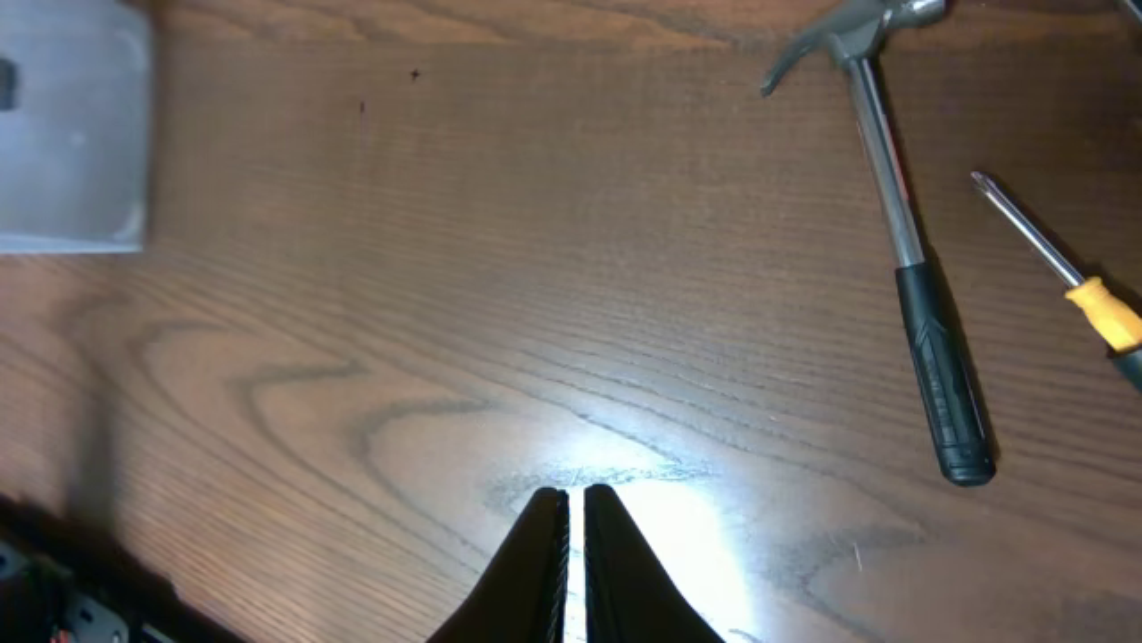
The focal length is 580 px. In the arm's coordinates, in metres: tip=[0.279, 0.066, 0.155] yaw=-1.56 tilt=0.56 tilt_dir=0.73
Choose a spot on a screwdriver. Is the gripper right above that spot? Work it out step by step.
Screwdriver: at (1112, 318)
Going straight down, the gripper lands at: (717, 395)
Error right in the picture ~ 0.127 m
Error up in the picture ~ 0.035 m
Picture right, in the arm's axes = (cos(yaw), sin(yaw)) = (cos(-1.56), sin(-1.56)) = (0.011, -1.000)
Picture up, in the arm's axes = (-sin(yaw), cos(yaw)) = (1.000, 0.011)
Move = error right * picture right + error up * picture up = 0.127 * (0.011, -1.000) + 0.035 * (1.000, 0.011) = (0.036, -0.127) m
New position = tip + move = (0.279, 0.066) + (0.036, -0.127) = (0.315, -0.061) m
Length of the move = sqrt(0.036**2 + (-0.127)**2) = 0.132 m
Lined up (within 0.02 m)? 0.132 >= 0.02, so no
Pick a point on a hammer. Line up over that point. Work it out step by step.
Hammer: at (850, 29)
Going straight down, the gripper lands at: (717, 395)
Error right in the picture ~ 0.050 m
Error up in the picture ~ 0.142 m
Picture right, in the arm's axes = (cos(yaw), sin(yaw)) = (cos(-1.56), sin(-1.56)) = (0.011, -1.000)
Picture up, in the arm's axes = (-sin(yaw), cos(yaw)) = (1.000, 0.011)
Move = error right * picture right + error up * picture up = 0.050 * (0.011, -1.000) + 0.142 * (1.000, 0.011) = (0.143, -0.048) m
New position = tip + move = (0.279, 0.066) + (0.143, -0.048) = (0.422, 0.018) m
Length of the move = sqrt(0.143**2 + (-0.048)**2) = 0.151 m
Lined up before moving (within 0.02 m)? 0.151 >= 0.02, so no
